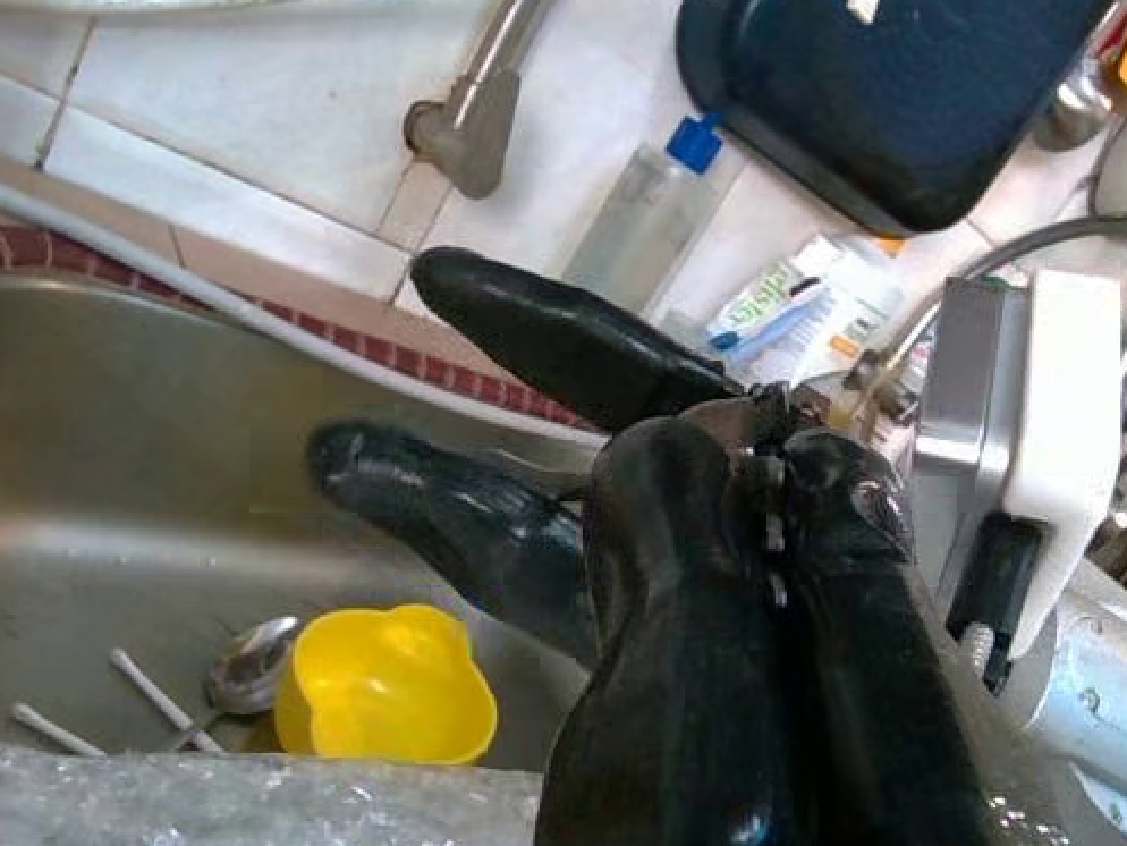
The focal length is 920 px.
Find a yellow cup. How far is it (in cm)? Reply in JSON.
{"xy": [384, 683], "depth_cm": 46.3}
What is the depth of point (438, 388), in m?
0.516
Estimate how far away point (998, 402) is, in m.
0.137
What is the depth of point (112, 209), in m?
0.438
